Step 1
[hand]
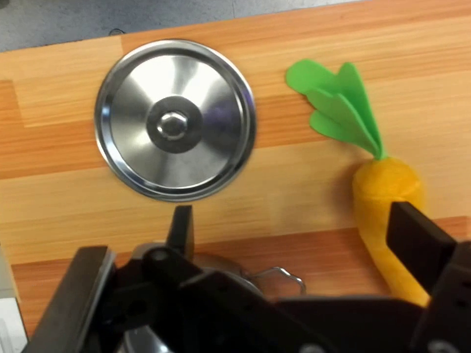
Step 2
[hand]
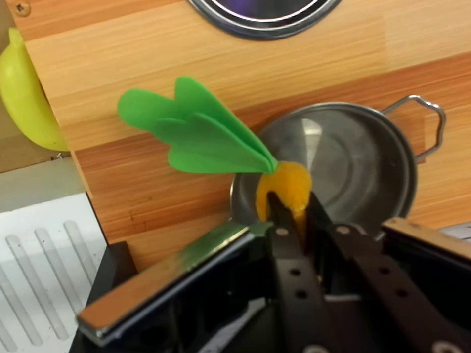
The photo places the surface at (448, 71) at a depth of 20.1 cm.
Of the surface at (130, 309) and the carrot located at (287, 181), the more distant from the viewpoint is the carrot located at (287, 181).
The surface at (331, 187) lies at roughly 21.0 cm from the camera.
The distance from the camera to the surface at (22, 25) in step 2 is 17.9 cm.
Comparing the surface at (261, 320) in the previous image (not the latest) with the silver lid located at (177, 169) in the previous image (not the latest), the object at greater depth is the silver lid located at (177, 169) in the previous image (not the latest).
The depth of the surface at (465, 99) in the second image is 20.7 cm.
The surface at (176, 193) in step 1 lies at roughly 23.1 cm from the camera.
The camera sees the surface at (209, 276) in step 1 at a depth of 9.5 cm.
